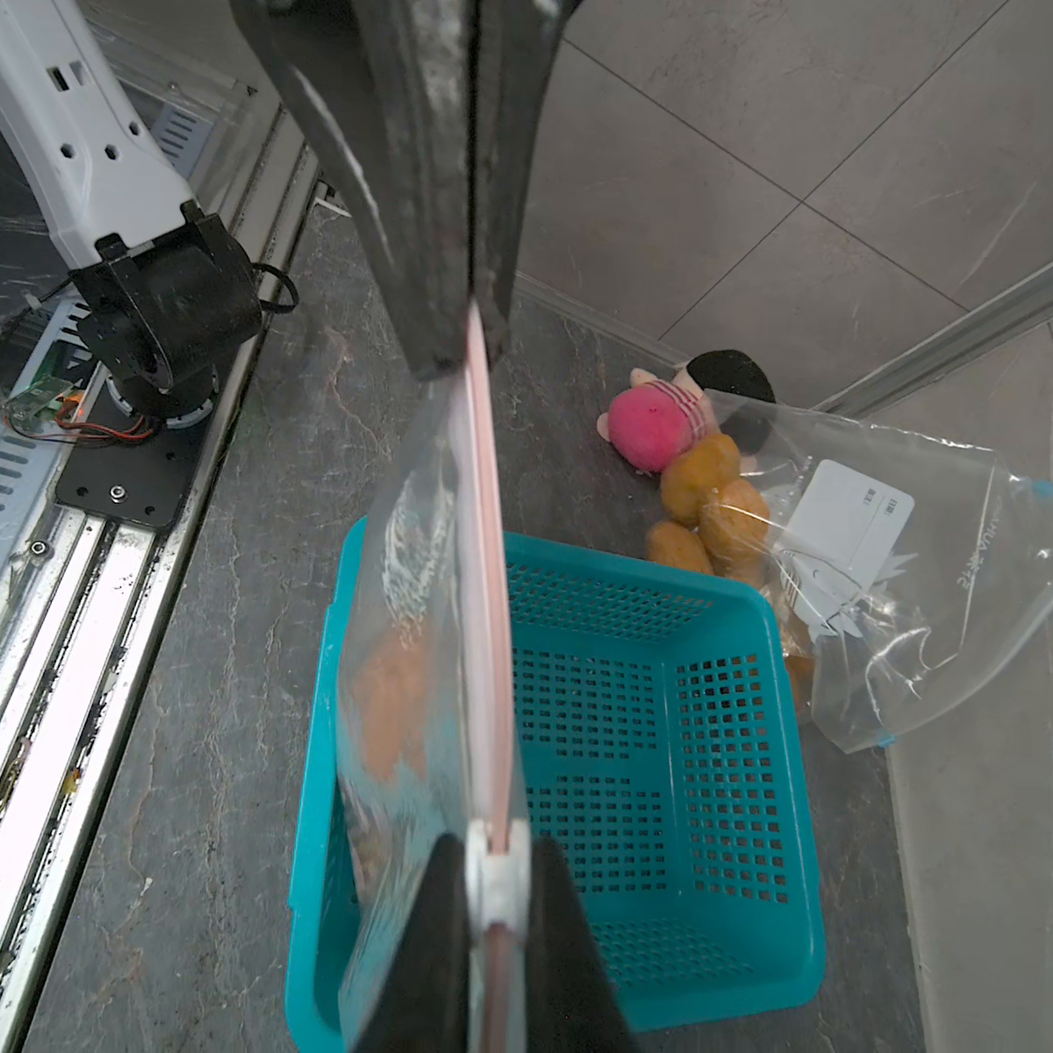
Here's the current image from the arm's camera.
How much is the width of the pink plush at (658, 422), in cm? about 8.6 centimetres
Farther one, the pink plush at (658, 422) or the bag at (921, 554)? the pink plush
